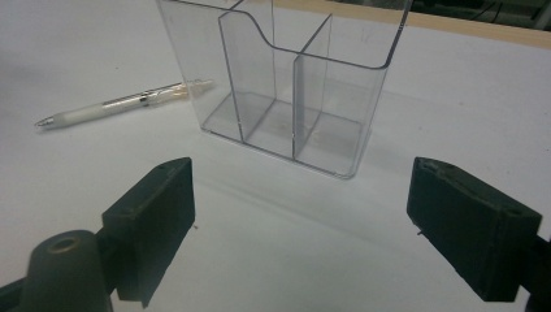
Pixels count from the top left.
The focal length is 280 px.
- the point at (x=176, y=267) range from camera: 15.8 centimeters
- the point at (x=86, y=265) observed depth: 5.2 centimeters
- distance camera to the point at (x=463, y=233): 7.5 centimeters
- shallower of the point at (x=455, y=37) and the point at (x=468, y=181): the point at (x=468, y=181)
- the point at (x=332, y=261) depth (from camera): 15.7 centimeters
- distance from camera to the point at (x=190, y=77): 18.9 centimeters
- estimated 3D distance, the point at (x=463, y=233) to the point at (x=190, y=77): 17.2 centimeters
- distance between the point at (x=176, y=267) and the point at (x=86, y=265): 11.5 centimeters
